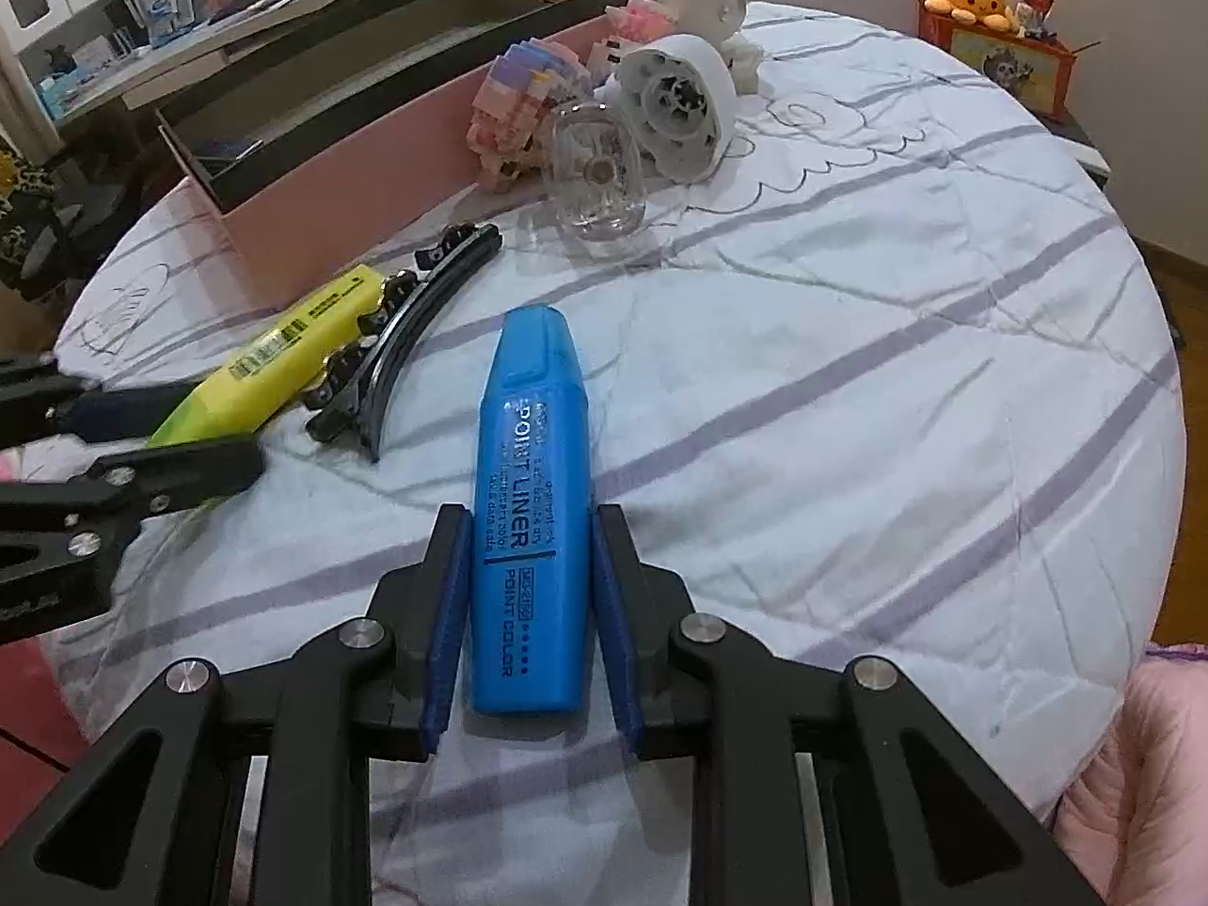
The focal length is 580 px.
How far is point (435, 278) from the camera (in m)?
0.18
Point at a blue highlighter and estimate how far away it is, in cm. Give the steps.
Location: (533, 487)
Edge pixels: (473, 508), (592, 514)
Size in the image = √((592 - 473)² + (514 - 508)²) = 119 px
Actual size ≈ 2.4 cm
Depth = focal length · actual size / size in the image = 580 · 2.4 / 119 = 11.7 cm
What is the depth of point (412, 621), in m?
0.08
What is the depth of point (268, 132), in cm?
35.3
